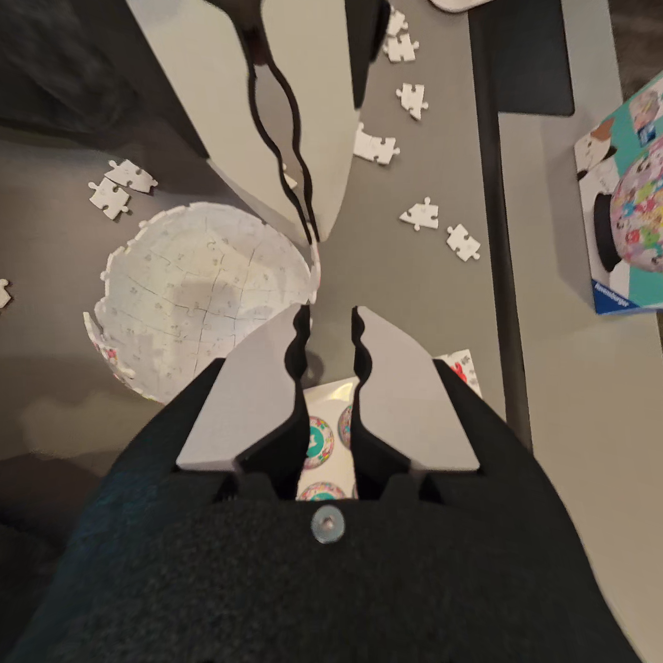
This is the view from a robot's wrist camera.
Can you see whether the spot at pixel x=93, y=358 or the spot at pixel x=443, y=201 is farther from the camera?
the spot at pixel x=443, y=201

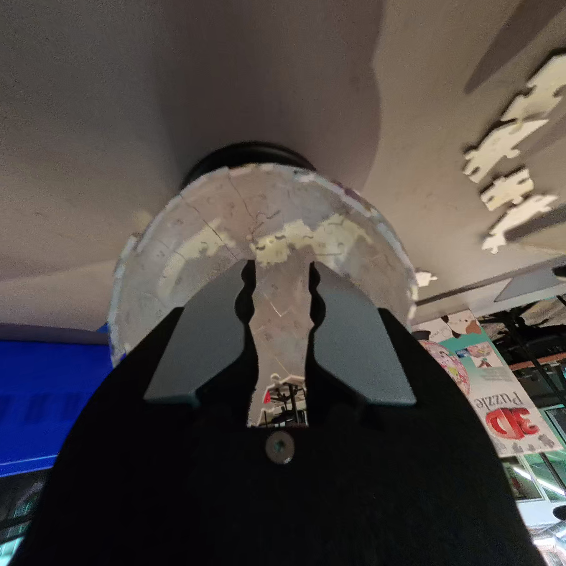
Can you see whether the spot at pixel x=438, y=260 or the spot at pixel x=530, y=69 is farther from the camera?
the spot at pixel x=438, y=260

